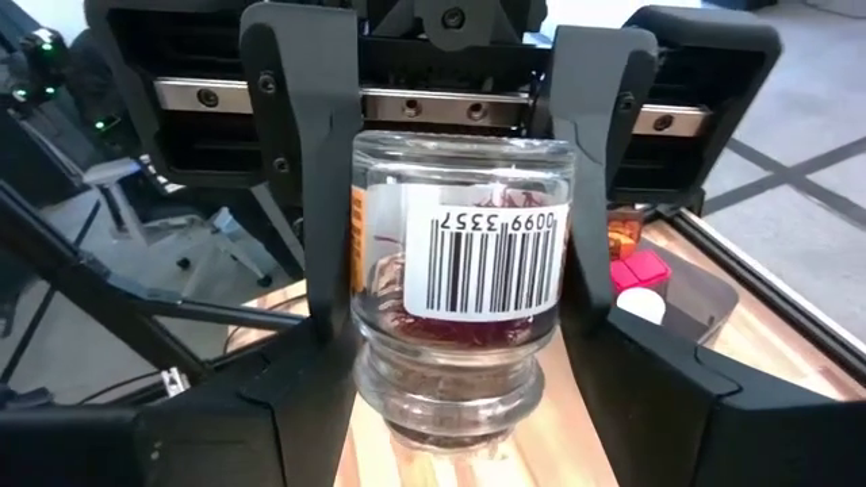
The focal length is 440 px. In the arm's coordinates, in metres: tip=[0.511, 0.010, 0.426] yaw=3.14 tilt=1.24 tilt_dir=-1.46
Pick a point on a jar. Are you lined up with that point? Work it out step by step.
Jar: at (462, 198)
Going straight down, the gripper lands at: (473, 316)
Gap right in the picture: about 0.008 m, ignoring height (the point only appears left of the landing spot because of the viewpoint)
Gap up in the picture: about -0.011 m, ignoring height (the point only appears above the landing spot because of the viewpoint)
Picture right, in the arm's axes = (cos(yaw), sin(yaw)) = (cos(3.14), sin(3.14)) = (-1.000, 0.002)
Picture up, in the arm's axes = (-sin(yaw), cos(yaw)) = (-0.002, -1.000)
Move = gap right * picture right + gap up * picture up = 0.008 * (-1.000, 0.002) + (-0.011) * (-0.002, -1.000) = (-0.008, 0.011) m
New position = tip + move = (0.511, 0.010) + (-0.008, 0.011) = (0.503, 0.021) m
Distance to move = sqrt((-0.008)^2 + 0.011^2) = 0.014 m
Lined up (within 0.02 m)? 0.014 < 0.02, so yes
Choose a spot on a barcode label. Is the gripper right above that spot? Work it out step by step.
Barcode label: at (482, 250)
Going straight down, the gripper lands at: (473, 316)
Gap right in the picture: about 0.009 m
Gap up in the picture: about -0.015 m, ignoring height (the point only appears above the landing spot because of the viewpoint)
Picture right, in the arm's axes = (cos(yaw), sin(yaw)) = (cos(3.14), sin(3.14)) = (-1.000, 0.002)
Picture up, in the arm's axes = (-sin(yaw), cos(yaw)) = (-0.002, -1.000)
Move = gap right * picture right + gap up * picture up = 0.009 * (-1.000, 0.002) + (-0.015) * (-0.002, -1.000) = (-0.009, 0.015) m
New position = tip + move = (0.511, 0.010) + (-0.009, 0.015) = (0.502, 0.025) m
Distance to move = sqrt((-0.009)^2 + 0.015^2) = 0.017 m
Lined up (within 0.02 m)? 0.017 < 0.02, so yes
